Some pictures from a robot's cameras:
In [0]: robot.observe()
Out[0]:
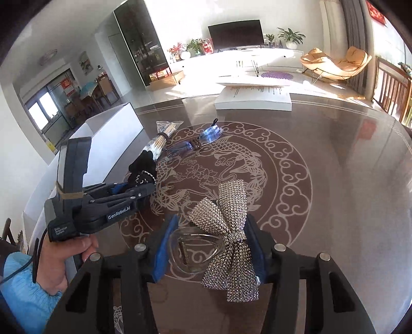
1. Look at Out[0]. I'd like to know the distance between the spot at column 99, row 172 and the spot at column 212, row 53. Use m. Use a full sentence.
Measured point to point, the spot at column 99, row 172 and the spot at column 212, row 53 are 2.92 meters apart.
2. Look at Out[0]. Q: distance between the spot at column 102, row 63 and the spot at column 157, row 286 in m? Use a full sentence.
Taking depth into account, the spot at column 102, row 63 and the spot at column 157, row 286 are 5.25 meters apart.
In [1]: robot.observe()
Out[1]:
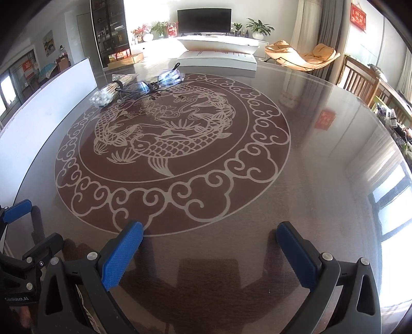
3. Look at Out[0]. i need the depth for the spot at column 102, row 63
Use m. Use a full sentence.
The spot at column 102, row 63 lies at roughly 2.89 meters from the camera.
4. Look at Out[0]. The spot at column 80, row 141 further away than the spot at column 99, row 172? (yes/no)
No
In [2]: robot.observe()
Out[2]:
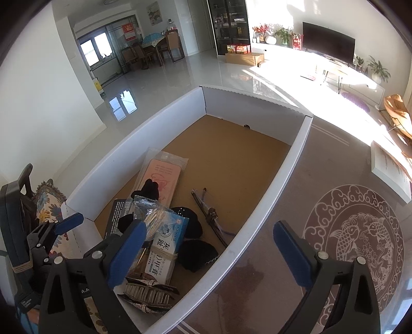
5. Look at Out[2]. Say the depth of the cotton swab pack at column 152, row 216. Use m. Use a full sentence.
As far as I can tell, the cotton swab pack at column 152, row 216 is 0.18 meters from the camera.
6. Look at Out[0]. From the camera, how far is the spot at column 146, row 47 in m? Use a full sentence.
The camera is separated from the spot at column 146, row 47 by 2.65 meters.
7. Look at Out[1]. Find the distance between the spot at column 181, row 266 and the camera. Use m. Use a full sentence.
From the lens, the spot at column 181, row 266 is about 0.11 meters away.
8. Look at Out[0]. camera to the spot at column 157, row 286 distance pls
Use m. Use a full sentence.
The distance from the camera to the spot at column 157, row 286 comes out to 0.18 meters.
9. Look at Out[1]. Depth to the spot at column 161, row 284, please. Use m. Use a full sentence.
The distance from the camera to the spot at column 161, row 284 is 0.10 meters.
